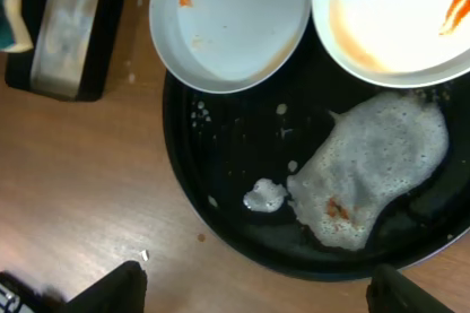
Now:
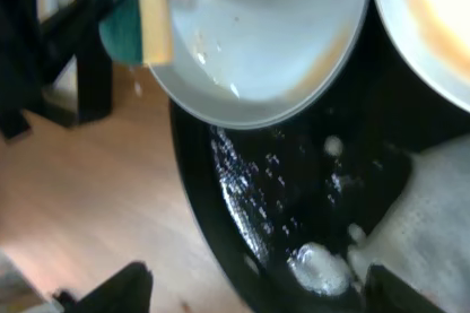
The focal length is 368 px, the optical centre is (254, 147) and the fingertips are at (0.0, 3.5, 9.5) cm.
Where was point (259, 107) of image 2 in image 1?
[232, 84]
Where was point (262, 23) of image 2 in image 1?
[241, 31]
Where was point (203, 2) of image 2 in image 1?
[202, 14]
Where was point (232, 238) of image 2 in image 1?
[201, 184]
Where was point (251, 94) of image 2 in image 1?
[228, 76]
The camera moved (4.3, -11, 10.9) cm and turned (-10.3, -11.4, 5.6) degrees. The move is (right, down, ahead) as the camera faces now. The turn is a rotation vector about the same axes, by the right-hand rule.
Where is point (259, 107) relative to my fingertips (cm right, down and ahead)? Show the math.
Same point in image 1: (232, 84)
Lens distortion: small
Corrected for the turn = (232, 84) rotated by (10.3, 11.4, -5.6) degrees = (297, 11)
Disparity in y = 11 - 107 = -96 px
Pixels from centre = 11 - 147 = -136 px
Depth = (focal length * move down - pixels from centre * move ahead) / disparity = (368 * (-11) - (-136) * 10.9) / (-96) = (-4048 - (-1482.4)) / (-96) = -2565.6 / (-96) = 26.7 cm
Right of the camera = (x - centre x) * depth / focal length = (259 - 254) * 26.7 / 368 = 0.4 cm
Down from the camera = (y - centre y) * depth / focal length = (107 - 147) * 26.7 / 368 = -2.9 cm
Offset = (right, down, depth) - fingertips = (0.4, -2.9, 26.7) - (0.0, 3.5, 9.5) = (0.4, -6.4, 17.2) cm
Between the fingers? no
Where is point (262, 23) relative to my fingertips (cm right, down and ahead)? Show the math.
Same point in image 1: (241, 31)
Lens distortion: small
Corrected for the turn = (241, 31) rotated by (10.3, 11.4, -5.6) degrees = (301, -50)
Disparity in y = -50 - 23 = -73 px
Pixels from centre = -50 - 147 = -197 px
Depth = (focal length * move down - pixels from centre * move ahead) / disparity = (368 * (-11) - (-197) * 10.9) / (-73) = (-4048 - (-2147.3)) / (-73) = -1900.7 / (-73) = 26.0 cm
Right of the camera = (x - centre x) * depth / focal length = (262 - 254) * 26.0 / 368 = 0.6 cm
Down from the camera = (y - centre y) * depth / focal length = (23 - 147) * 26.0 / 368 = -8.8 cm
Offset = (right, down, depth) - fingertips = (0.6, -8.8, 26.0) - (0.0, 3.5, 9.5) = (0.6, -12.3, 16.5) cm
Between the fingers? no
